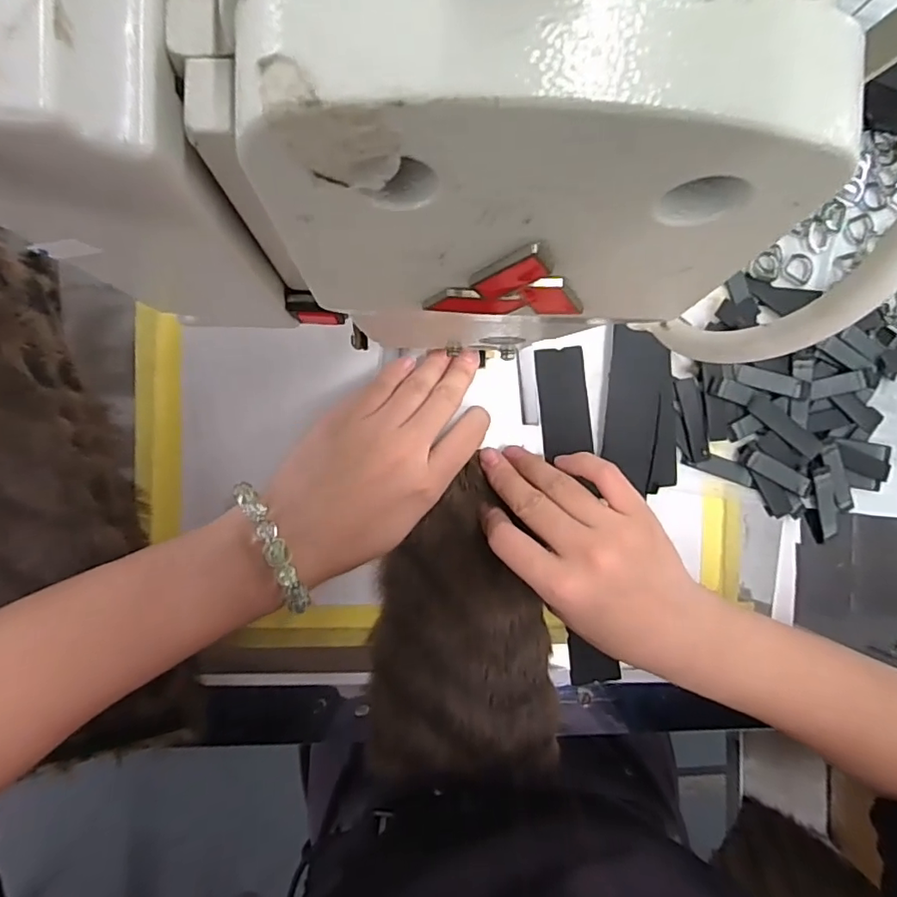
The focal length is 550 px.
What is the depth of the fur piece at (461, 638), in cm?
30.9
